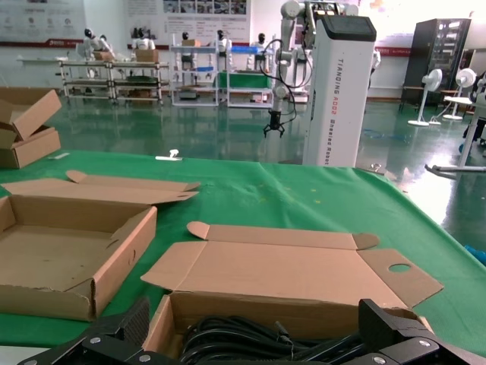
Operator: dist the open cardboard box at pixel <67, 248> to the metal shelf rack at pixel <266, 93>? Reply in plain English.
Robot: From the open cardboard box at pixel <67, 248> to the metal shelf rack at pixel <266, 93> it is 465.5 cm.
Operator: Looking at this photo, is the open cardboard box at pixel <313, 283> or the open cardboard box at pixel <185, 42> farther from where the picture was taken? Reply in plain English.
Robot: Of the open cardboard box at pixel <313, 283> and the open cardboard box at pixel <185, 42>, the one with the larger depth is the open cardboard box at pixel <185, 42>.
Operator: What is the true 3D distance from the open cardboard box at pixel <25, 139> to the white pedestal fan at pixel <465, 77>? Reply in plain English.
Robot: The open cardboard box at pixel <25, 139> and the white pedestal fan at pixel <465, 77> sit about 496.0 cm from each other.
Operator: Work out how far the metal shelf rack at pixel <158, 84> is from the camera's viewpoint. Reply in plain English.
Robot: The metal shelf rack at pixel <158, 84> appears at a camera distance of 485.1 cm.
